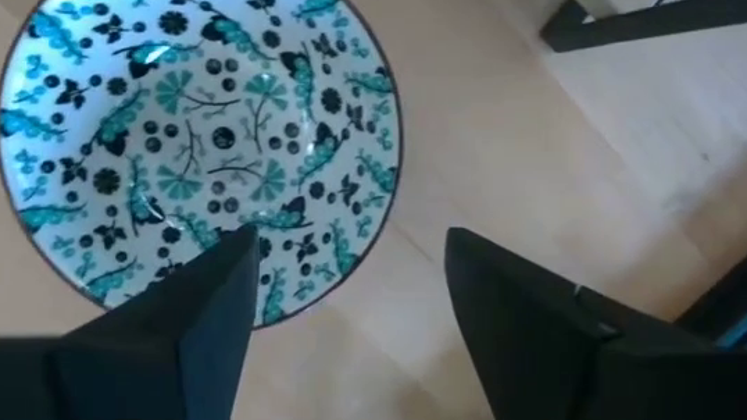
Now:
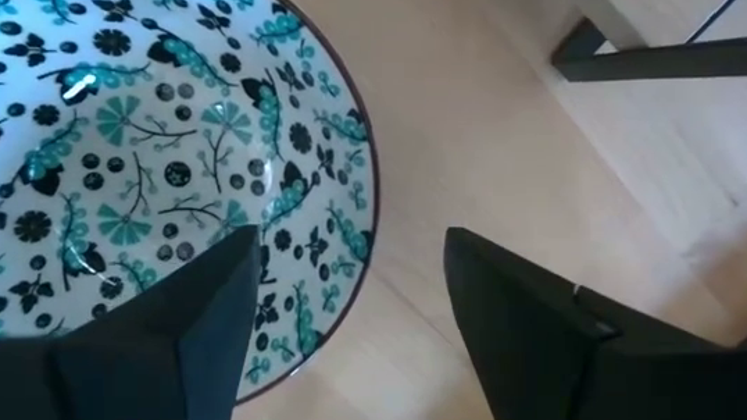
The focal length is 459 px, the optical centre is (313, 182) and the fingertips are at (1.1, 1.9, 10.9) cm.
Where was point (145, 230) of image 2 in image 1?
[196, 187]
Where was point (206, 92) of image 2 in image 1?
[248, 65]
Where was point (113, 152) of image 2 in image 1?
[169, 119]
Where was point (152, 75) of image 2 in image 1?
[203, 52]
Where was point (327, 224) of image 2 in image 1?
[357, 170]
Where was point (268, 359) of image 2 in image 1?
[312, 281]
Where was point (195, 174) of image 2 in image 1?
[238, 138]
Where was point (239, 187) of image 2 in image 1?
[277, 147]
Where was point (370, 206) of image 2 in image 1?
[395, 146]
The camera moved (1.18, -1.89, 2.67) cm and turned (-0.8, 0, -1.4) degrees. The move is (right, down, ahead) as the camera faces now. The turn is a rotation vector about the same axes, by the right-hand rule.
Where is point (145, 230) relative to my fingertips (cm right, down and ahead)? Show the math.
Match in image 1: (196, 187)
Lens distortion: small
Without the rotation = (196, 187) rotated by (0.8, 0, 1.4) degrees = (196, 178)
Parallax in y = 178 − 230 = -52 px
Pixels from centre = 178 − 182 = -4 px
Depth = (focal length × move down − pixels from centre × move ahead) / parallax = (459 × (-1.89) − (-4) × 2.67) / (-52) = (-867.51 − (-10.68)) / (-52) = -856.83 / (-52) = 16.5 cm
Right of the camera = (x − centre x) × depth / focal length = (145 − 313) × 16.5 / 459 = -6.0 cm
Down from the camera = (y − centre y) × depth / focal length = (230 − 182) × 16.5 / 459 = 1.7 cm
From the fingertips = (right, down, depth) − fingertips = (-6.0, 1.7, 16.5) − (1.1, 1.9, 10.9) = (-7.1, -0.2, 5.6) cm
Is that point where the fingertips would close? no
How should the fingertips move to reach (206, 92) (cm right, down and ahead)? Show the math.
Match in image 1: (248, 65)
Lens distortion: small
Without the rotation = (248, 65) rotated by (0.8, 0, 1.4) degrees = (251, 57)
Parallax in x = 251 − 206 = 45 px
Pixels from centre = 251 − 313 = -62 px
Depth = (focal length × move right − pixels from centre × move ahead) / parallax = (459 × 1.18 − (-62) × 2.67) / 45 = (541.62 − (-165.54)) / 45 = 707.16 / 45 = 15.7 cm
Right of the camera = (x − centre x) × depth / focal length = (206 − 313) × 15.7 / 459 = -3.7 cm
Down from the camera = (y − centre y) × depth / focal length = (92 − 182) × 15.7 / 459 = -3.1 cm
From the fingertips = (right, down, depth) − fingertips = (-3.7, -3.1, 15.7) − (1.1, 1.9, 10.9) = (-4.8, -5.0, 4.8) cm
Is that point where the fingertips would close? no
